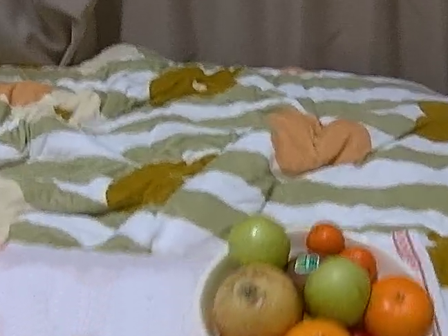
**Question:** The green apple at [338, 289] lands on which side, left or right, if the image is flipped top-to-bottom?
**Answer:** right

**Question:** One statement says the green apple is right of the image centre; another says it is left. Which should be rejected, the first or the second?
**Answer:** the second

